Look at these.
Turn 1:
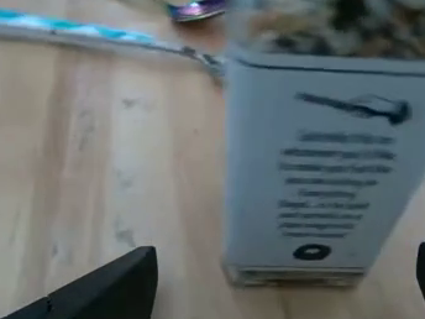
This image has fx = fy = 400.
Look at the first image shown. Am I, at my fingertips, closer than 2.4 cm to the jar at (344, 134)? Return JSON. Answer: {"estimate": false}
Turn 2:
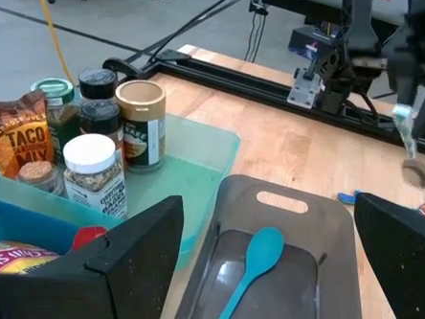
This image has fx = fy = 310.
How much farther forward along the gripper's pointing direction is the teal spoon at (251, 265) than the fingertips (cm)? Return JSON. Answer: {"estimate_cm": 17.7}
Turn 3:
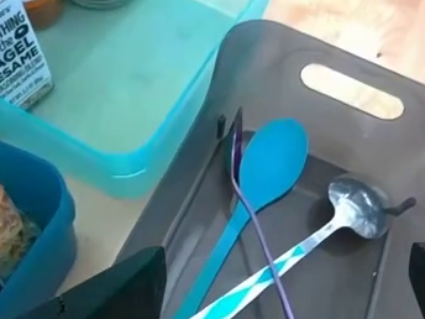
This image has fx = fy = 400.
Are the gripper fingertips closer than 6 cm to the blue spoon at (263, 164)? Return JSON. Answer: {"estimate": false}
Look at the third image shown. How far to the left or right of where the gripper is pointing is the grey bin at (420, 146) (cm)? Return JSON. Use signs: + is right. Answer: {"right_cm": 8.2}
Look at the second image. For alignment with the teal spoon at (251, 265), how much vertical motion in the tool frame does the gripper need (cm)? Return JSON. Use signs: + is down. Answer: {"down_cm": 17.7}
